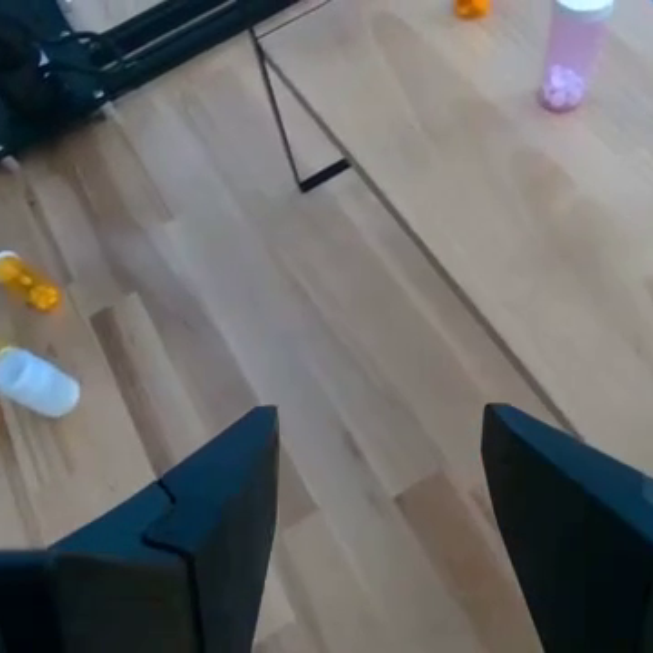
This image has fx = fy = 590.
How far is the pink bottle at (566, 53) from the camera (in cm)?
27.7
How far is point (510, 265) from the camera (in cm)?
27.5
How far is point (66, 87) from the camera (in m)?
0.55
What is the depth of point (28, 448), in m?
0.44
